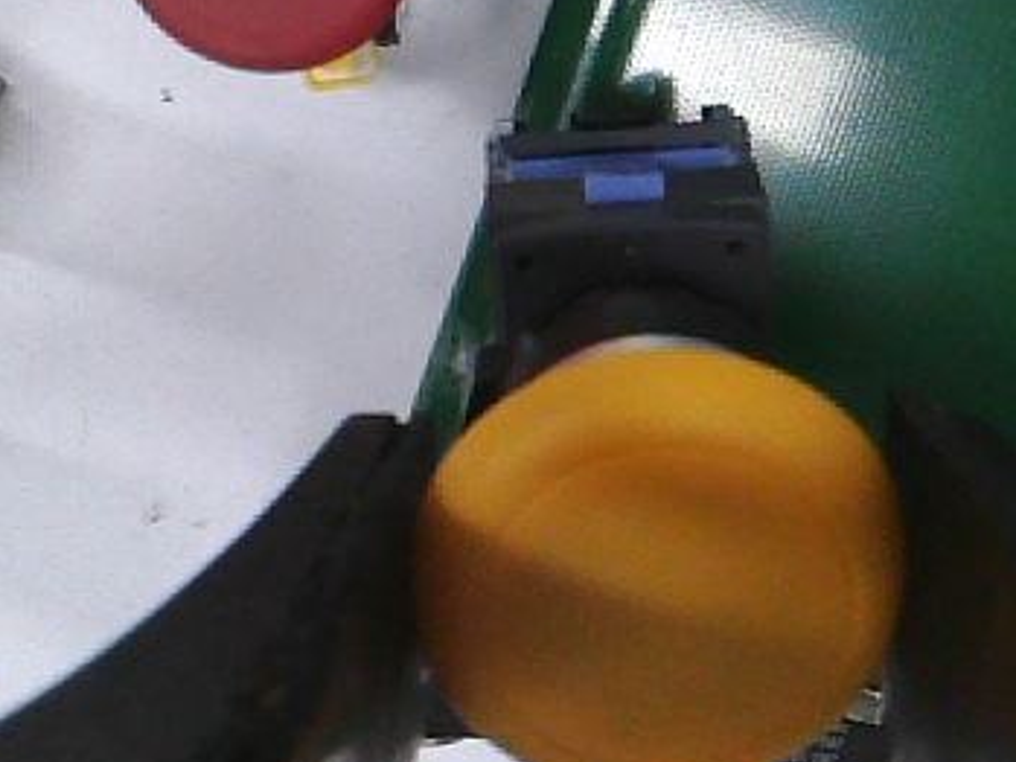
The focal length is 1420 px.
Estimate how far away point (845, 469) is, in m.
0.115
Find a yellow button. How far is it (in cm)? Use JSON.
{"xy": [659, 536], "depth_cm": 11.0}
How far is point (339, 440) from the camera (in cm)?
11.8
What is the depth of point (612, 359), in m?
0.115
